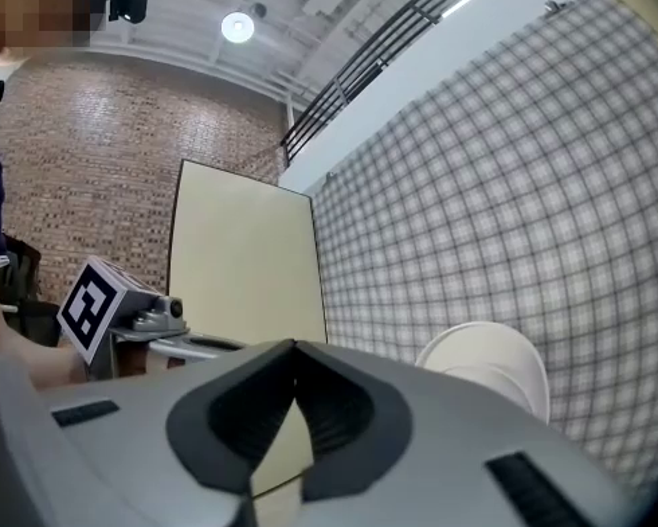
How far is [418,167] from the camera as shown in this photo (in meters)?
0.70

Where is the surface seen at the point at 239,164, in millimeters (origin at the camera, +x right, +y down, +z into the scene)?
(-1351, -1535, 2704)

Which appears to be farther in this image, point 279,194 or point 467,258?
point 279,194

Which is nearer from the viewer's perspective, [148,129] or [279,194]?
[279,194]

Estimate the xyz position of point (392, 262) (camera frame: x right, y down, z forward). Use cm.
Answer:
(25.7, -0.1, 82.1)

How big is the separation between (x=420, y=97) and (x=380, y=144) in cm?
26.2

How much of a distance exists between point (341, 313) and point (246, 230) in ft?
2.21

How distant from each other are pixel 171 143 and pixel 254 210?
8.133 ft

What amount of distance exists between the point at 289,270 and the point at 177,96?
3.81 meters

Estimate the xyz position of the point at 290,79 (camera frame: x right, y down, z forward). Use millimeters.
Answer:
(-686, -4047, 3409)

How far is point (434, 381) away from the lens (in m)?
0.07

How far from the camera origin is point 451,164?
597 mm

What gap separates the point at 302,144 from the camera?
262.8 centimetres

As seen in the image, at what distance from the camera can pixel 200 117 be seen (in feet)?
7.88

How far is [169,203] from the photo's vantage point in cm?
194.8

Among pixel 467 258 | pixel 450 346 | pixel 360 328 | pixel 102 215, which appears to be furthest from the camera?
pixel 102 215

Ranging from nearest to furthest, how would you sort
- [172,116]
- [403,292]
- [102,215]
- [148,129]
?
[403,292], [102,215], [148,129], [172,116]

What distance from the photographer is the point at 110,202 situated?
1.46 meters

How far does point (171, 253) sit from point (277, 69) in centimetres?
483.4

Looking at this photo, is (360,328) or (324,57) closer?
(360,328)

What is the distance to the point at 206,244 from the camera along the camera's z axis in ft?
2.72

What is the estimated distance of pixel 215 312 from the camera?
816mm

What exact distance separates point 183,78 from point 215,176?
3830mm
